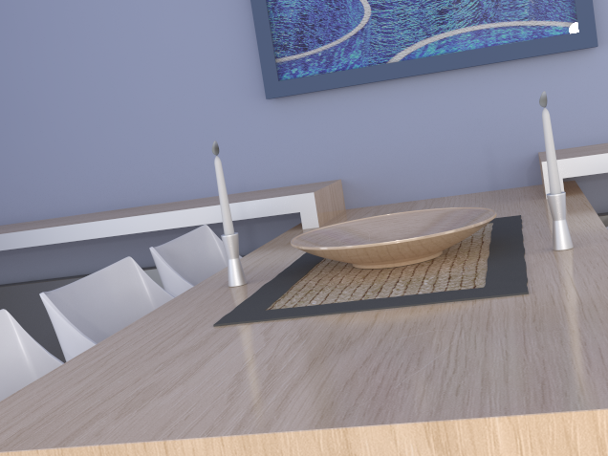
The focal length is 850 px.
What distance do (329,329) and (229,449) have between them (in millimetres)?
463

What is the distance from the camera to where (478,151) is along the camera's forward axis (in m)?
3.19

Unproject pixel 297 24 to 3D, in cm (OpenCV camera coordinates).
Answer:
(-2, -78, 322)

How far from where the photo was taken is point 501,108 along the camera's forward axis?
3.14 meters

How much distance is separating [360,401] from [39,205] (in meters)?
2.89

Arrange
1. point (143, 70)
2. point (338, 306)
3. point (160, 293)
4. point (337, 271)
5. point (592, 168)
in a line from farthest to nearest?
point (143, 70) → point (592, 168) → point (160, 293) → point (337, 271) → point (338, 306)

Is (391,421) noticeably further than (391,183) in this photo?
No

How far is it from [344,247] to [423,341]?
0.55m

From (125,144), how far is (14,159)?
517mm

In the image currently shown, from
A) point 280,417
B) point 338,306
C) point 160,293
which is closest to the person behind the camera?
point 280,417

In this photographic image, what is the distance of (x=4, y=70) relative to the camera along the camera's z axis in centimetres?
362

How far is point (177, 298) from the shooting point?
6.52 feet

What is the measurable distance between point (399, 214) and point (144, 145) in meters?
1.59

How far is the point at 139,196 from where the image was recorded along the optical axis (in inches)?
140

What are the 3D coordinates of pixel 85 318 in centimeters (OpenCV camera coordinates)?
(-54, 22, 214)

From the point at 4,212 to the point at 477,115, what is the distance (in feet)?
6.75

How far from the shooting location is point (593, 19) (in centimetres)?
295

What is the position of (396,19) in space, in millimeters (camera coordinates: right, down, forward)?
(344, -777, 3122)

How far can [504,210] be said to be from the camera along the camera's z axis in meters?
2.59

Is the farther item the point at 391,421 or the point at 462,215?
the point at 462,215

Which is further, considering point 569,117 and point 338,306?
point 569,117

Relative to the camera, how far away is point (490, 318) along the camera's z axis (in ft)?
4.45

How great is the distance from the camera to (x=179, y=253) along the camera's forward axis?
274cm
